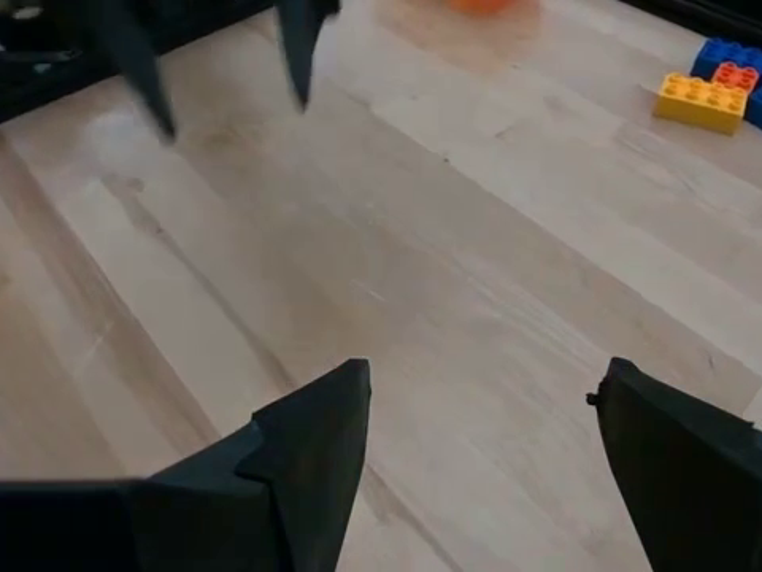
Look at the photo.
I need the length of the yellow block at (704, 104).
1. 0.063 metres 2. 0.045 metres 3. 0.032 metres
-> 1.
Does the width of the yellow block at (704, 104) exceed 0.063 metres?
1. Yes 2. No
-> 2.
